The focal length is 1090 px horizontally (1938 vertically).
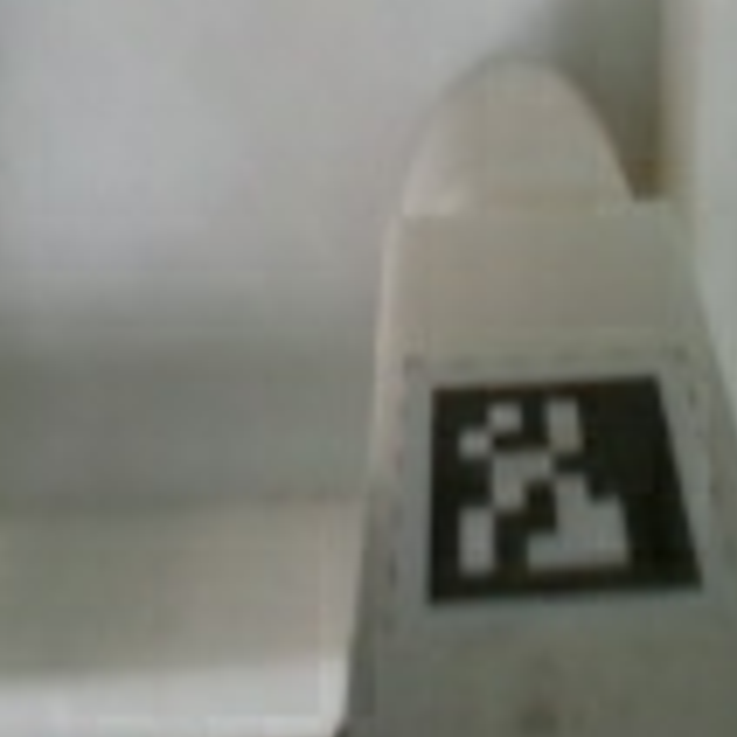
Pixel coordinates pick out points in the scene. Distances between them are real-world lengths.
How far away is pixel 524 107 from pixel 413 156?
0.052 feet

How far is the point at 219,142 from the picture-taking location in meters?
0.152

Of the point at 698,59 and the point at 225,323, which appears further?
the point at 225,323

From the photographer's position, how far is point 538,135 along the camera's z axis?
0.145 m

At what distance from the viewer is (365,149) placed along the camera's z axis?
0.496 feet

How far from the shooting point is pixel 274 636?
0.147 meters

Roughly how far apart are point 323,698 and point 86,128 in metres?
0.054

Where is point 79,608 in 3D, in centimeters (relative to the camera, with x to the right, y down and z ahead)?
(-3.8, 1.8, 15.3)

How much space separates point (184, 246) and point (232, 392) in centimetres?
1.4

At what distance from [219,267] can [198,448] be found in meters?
0.016

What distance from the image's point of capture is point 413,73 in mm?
148

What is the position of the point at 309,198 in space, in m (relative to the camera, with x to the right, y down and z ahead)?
(-0.008, -0.013, 0.153)

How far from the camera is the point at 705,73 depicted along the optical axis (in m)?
0.124

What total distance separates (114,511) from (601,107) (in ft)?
0.253

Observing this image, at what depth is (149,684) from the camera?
144 mm

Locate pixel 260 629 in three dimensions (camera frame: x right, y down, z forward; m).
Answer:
(-0.014, 0.019, 0.148)

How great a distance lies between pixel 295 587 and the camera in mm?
151

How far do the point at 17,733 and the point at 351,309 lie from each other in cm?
5.2

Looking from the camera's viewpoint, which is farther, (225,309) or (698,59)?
(225,309)

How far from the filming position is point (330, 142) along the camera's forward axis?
0.151 metres
